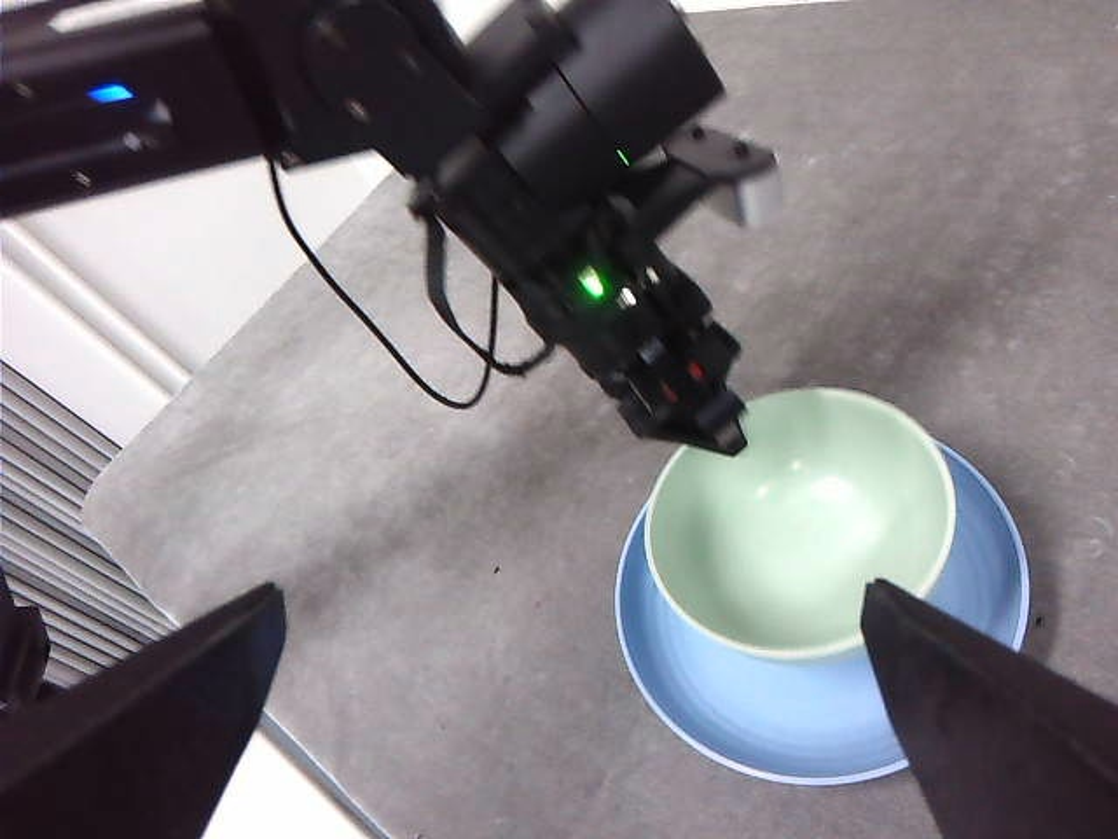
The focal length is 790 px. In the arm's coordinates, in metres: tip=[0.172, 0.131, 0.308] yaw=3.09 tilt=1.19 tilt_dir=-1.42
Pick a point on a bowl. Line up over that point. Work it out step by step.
Bowl: at (795, 526)
Spot straight below the gripper: below the image
Gap right in the image: about 0.008 m
Gap up in the image: about 0.176 m
Image right, in the arm's axes = (cos(yaw), sin(yaw)) = (cos(3.09), sin(3.09)) = (-0.999, 0.052)
Image up, in the arm's axes = (-sin(yaw), cos(yaw)) = (-0.052, -0.999)
Move = gap right * image right + gap up * image up = 0.008 * (-0.999, 0.052) + 0.176 * (-0.052, -0.999) = (-0.017, -0.175) m
Goal = tip + move = (0.172, 0.131) + (-0.017, -0.175) = (0.155, -0.044) m
Distance to move = sqrt((-0.017)^2 + (-0.175)^2) = 0.176 m
Already lined up (within 0.02 m)? 0.176 >= 0.02, so no
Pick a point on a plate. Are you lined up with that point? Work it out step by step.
Plate: at (662, 672)
Spot straight below the gripper: below the image
Gap right in the image: about -0.075 m
Gap up in the image: about 0.123 m
Image right, in the arm's axes = (cos(yaw), sin(yaw)) = (cos(3.09), sin(3.09)) = (-0.999, 0.052)
Image up, in the arm's axes = (-sin(yaw), cos(yaw)) = (-0.052, -0.999)
Move = gap right * image right + gap up * image up = -0.075 * (-0.999, 0.052) + 0.123 * (-0.052, -0.999) = (0.069, -0.127) m
Goal = tip + move = (0.172, 0.131) + (0.069, -0.127) = (0.241, 0.004) m
Distance to move = sqrt(0.069^2 + (-0.127)^2) = 0.145 m
Lined up (within 0.02 m)? 0.145 >= 0.02, so no
